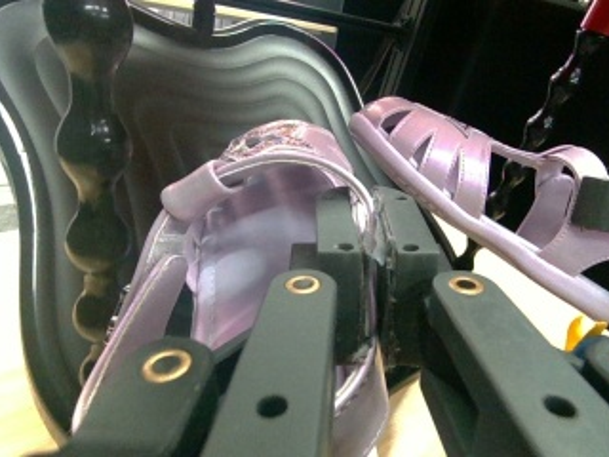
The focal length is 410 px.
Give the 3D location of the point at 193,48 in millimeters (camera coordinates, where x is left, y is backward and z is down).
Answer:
(81, -308, -132)

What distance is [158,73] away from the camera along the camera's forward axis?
11.12 inches

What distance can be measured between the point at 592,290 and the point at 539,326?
1.021 feet

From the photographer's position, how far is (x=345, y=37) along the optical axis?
131.7 centimetres

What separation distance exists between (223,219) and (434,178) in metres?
0.108

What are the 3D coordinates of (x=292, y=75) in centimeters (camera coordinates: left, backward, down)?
(1.0, -35.2, -13.0)

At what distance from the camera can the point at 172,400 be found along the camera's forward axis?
5.6cm

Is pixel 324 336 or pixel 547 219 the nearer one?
pixel 324 336

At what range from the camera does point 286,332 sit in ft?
0.219

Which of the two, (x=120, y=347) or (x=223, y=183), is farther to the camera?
(x=223, y=183)

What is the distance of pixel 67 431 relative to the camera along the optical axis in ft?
0.547

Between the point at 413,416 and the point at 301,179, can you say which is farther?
the point at 413,416

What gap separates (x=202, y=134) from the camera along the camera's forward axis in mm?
280

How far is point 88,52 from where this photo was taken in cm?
8.9

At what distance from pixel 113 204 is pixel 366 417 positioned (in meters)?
0.083

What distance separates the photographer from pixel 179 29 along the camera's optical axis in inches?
11.74

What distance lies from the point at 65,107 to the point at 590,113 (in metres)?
1.239
